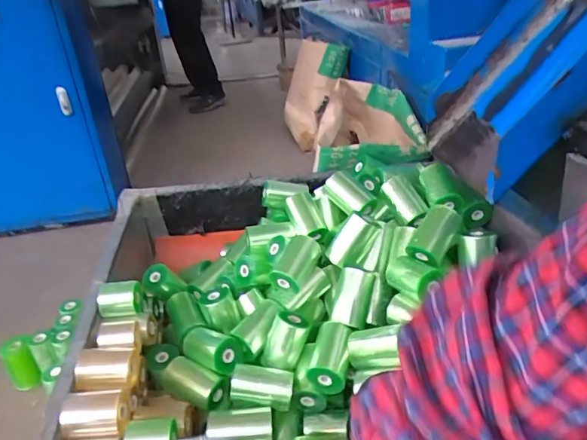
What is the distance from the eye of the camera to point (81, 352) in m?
0.82

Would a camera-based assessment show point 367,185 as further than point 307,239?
Yes

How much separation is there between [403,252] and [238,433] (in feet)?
1.49

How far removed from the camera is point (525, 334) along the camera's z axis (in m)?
0.24

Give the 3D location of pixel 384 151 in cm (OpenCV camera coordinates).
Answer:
(23.4, -17.7, 123.2)

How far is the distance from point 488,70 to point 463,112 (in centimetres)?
9.5

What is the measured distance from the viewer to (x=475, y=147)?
2.976ft

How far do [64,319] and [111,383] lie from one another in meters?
0.40

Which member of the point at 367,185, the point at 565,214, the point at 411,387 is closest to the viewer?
the point at 411,387

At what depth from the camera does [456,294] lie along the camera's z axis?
299 mm

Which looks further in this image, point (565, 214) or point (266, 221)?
point (266, 221)

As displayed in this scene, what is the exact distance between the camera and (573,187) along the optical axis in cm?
69.8

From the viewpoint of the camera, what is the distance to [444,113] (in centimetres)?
102.9

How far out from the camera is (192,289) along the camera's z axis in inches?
42.44

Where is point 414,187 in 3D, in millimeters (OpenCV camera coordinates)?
(272, -73, 1075)

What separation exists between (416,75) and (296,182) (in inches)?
19.33

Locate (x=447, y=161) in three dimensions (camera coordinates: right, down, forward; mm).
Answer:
(331, -125, 1028)

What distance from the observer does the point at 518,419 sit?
0.24 m

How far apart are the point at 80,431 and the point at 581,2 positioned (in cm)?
113.8

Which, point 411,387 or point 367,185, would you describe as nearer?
point 411,387

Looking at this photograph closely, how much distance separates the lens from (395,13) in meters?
1.87

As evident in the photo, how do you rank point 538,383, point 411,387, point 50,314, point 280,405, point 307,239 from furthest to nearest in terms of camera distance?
1. point 50,314
2. point 307,239
3. point 280,405
4. point 411,387
5. point 538,383

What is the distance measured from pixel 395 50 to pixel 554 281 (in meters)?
1.57
